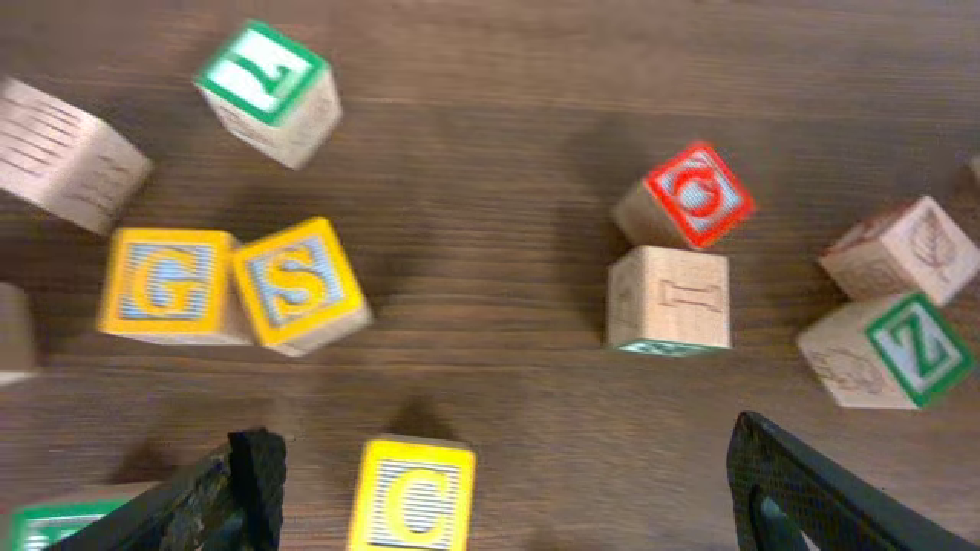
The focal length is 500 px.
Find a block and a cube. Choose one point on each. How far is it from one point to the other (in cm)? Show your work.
Block: at (72, 167), depth: about 14.7 cm
Cube: at (668, 283), depth: about 15.8 cm
Difference across the image: about 18.5 cm
Depth difference = 15.8 - 14.7 = 1.1 cm
Straight-line distance = sqrt(difference across the image^2 + depth difference^2) = sqrt(18.5^2 + 1.1^2) = 18.5 cm
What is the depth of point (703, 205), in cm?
16.6
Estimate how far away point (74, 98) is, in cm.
18.3
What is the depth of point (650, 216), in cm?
17.4
